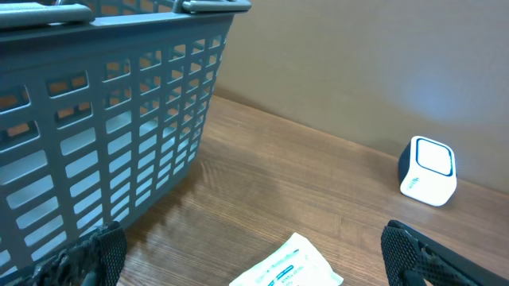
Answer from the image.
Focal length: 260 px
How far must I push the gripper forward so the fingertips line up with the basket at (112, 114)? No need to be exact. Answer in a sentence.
Ignoring sideways offset, the basket at (112, 114) is ahead of the fingertips along the gripper's axis by 0.12 m.

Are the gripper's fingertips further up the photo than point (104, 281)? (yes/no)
Yes.

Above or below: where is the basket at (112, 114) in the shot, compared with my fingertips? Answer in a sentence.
The basket at (112, 114) appears above the fingertips in the shot.

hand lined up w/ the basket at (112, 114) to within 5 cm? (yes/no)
No

